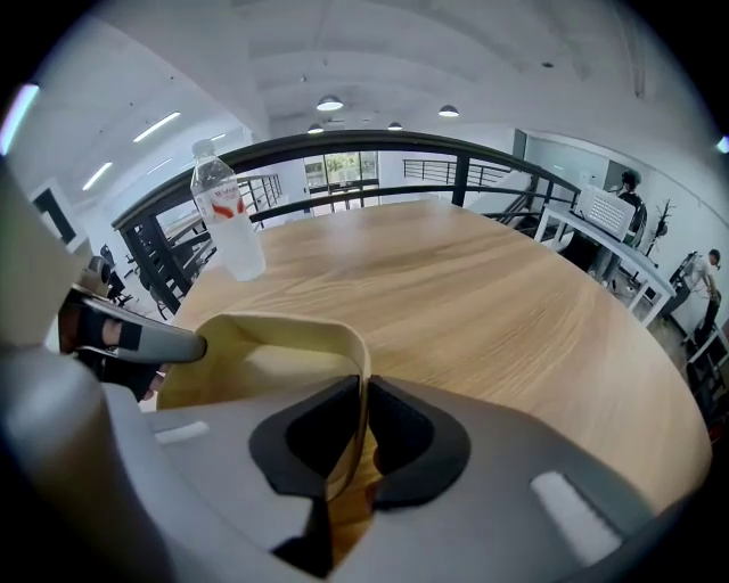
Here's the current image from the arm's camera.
<question>Give the depth of the spot at pixel x=434, y=354 relative to the camera.</question>
<answer>About 148 millimetres.</answer>
<question>How distant is the spot at pixel x=335, y=301 from the spot at pixel x=489, y=173?</question>
<answer>About 5723 millimetres.</answer>
<question>Which is farther away in this picture, the spot at pixel x=441, y=305 or the spot at pixel x=257, y=294?</question>
<answer>The spot at pixel x=257, y=294.</answer>
<question>The spot at pixel x=335, y=301 and the spot at pixel x=254, y=282: which is further from the camera?</question>
<answer>The spot at pixel x=254, y=282.</answer>
<question>Estimate the camera's range to the spot at pixel x=261, y=374.</question>
<answer>About 133 millimetres.</answer>
<question>Estimate the camera's range to the spot at pixel x=489, y=173.</question>
<answer>About 3508 millimetres.</answer>
